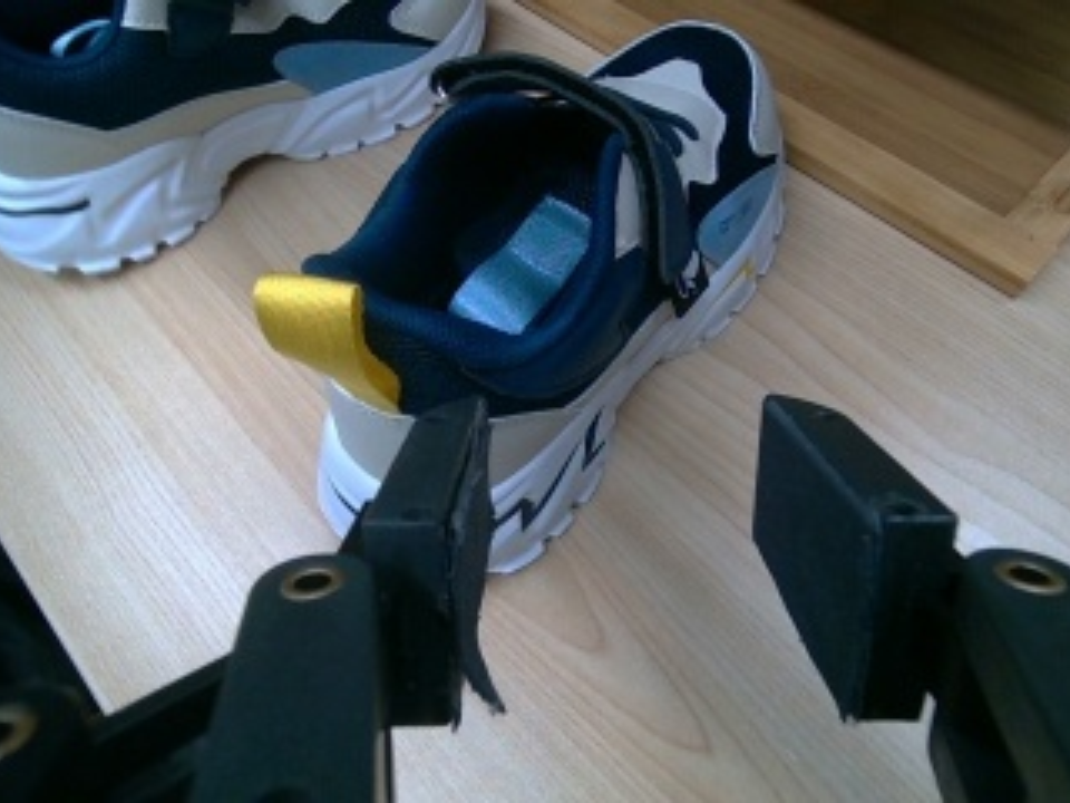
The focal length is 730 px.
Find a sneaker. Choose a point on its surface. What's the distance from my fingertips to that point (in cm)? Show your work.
Where the fingertips would meet: at (621, 443), depth ≈ 11.2 cm
Sneaker: at (563, 245), depth ≈ 21.1 cm
Ahead = object depth − fingertip depth = 21.1 − 11.2 = 9.9 cm
Right of the fingertips ≈ -0.9 cm
Down from the fingertips ≈ -5.1 cm
Total distance = √(ahead² + right² + down²) = √(9.9² + (-0.9)² + (-5.1)²) = 11.2 cm
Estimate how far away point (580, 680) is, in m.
0.209
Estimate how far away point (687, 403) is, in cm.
24.6
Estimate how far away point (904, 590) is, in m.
0.073
